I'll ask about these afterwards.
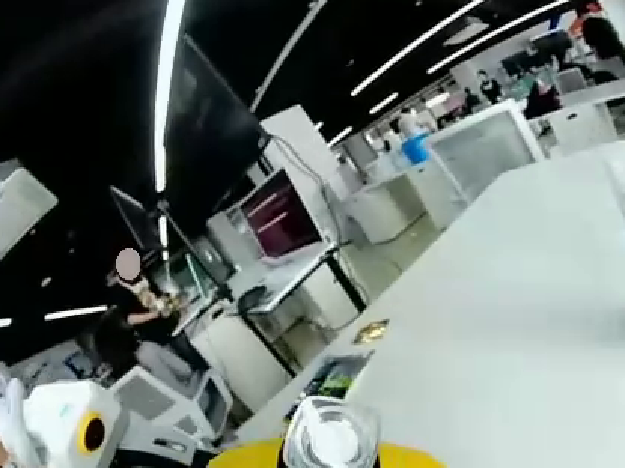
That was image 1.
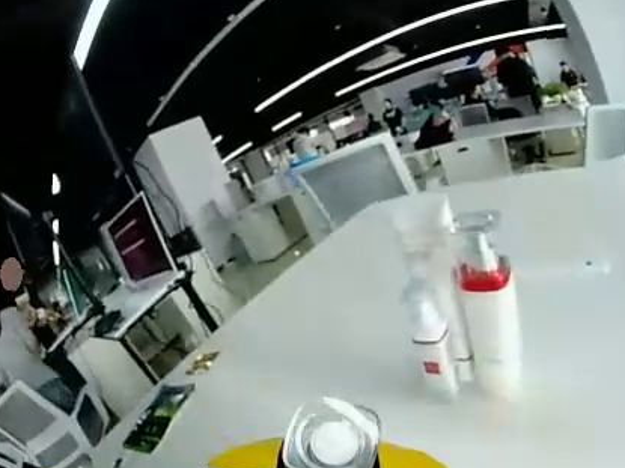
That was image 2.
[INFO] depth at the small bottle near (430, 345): 0.7 feet
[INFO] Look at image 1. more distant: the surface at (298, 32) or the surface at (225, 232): The surface at (225, 232)
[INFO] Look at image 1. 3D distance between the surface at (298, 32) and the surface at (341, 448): 12.4 feet
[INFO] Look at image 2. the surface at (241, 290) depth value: 11.1 feet
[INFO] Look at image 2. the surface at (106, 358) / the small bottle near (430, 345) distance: 6.1 feet
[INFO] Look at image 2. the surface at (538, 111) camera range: 9.5 feet
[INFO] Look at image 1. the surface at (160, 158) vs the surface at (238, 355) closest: The surface at (238, 355)
